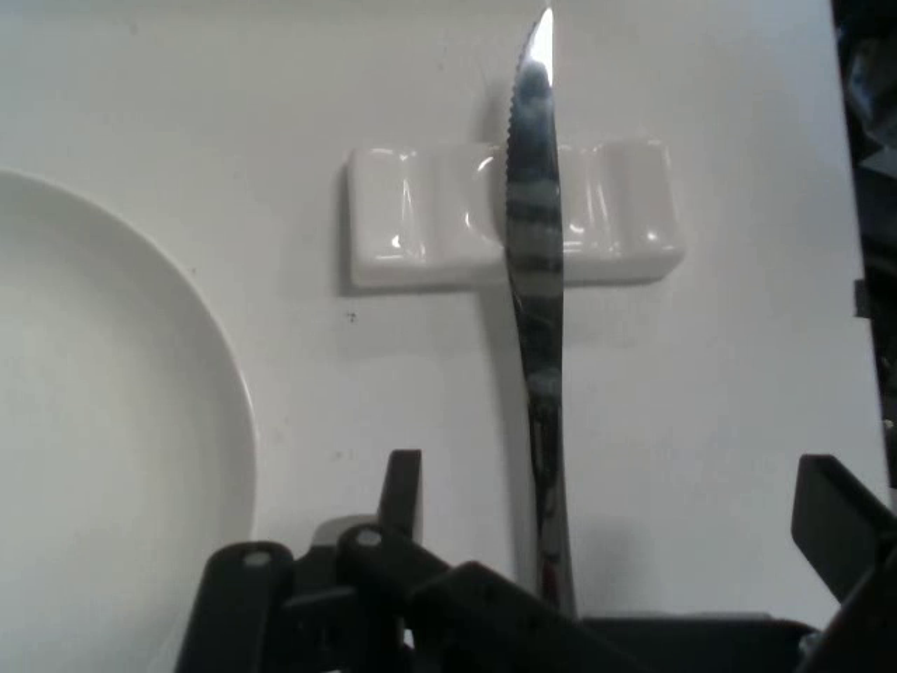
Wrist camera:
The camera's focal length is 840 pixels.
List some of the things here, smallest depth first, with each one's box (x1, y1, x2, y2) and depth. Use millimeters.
1. white plate: [0, 172, 254, 673]; 254 mm
2. silver serrated knife: [506, 8, 575, 617]; 255 mm
3. white ceramic cutlery rest: [348, 140, 685, 289]; 261 mm

